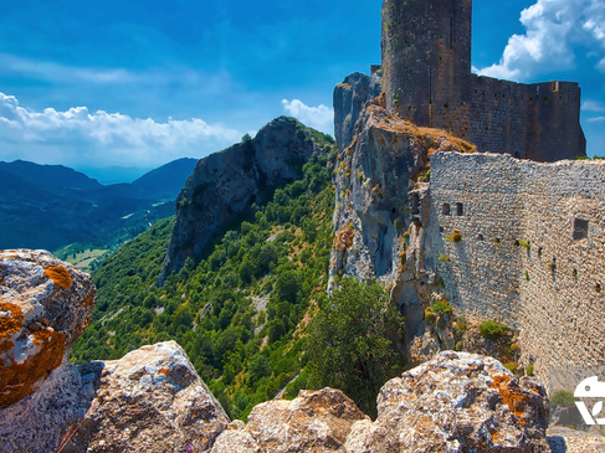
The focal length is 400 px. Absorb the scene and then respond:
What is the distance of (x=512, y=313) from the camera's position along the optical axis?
40.6ft

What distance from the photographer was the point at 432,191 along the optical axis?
15346mm

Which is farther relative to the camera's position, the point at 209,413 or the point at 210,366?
the point at 210,366

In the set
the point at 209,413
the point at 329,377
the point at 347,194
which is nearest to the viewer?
the point at 209,413

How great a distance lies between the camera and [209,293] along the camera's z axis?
5491 cm

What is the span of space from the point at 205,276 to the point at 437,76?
49.2 metres

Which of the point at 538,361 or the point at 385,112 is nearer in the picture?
the point at 538,361

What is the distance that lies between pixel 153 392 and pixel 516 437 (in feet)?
11.9

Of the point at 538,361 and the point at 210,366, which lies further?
the point at 210,366

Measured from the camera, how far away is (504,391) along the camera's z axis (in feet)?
12.9

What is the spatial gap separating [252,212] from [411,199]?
183 feet

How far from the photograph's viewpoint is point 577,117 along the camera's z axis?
20.3 m

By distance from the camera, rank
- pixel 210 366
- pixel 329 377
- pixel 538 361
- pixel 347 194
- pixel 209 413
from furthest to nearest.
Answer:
pixel 210 366
pixel 347 194
pixel 329 377
pixel 538 361
pixel 209 413

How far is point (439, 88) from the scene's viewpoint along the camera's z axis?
1880 centimetres

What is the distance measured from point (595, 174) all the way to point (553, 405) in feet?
16.9

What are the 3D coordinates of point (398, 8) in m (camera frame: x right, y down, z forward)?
(4.65, -10.55, 18.78)

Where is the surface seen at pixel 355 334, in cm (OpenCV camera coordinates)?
(248, 485, 1804)

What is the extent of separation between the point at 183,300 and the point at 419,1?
2011 inches

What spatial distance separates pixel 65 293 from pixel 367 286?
59.2 feet

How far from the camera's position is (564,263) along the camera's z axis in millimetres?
9487

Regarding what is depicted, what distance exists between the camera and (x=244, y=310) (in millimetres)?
44096

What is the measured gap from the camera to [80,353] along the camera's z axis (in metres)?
60.5

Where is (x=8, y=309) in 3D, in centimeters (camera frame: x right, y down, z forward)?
(-254, 72, 390)
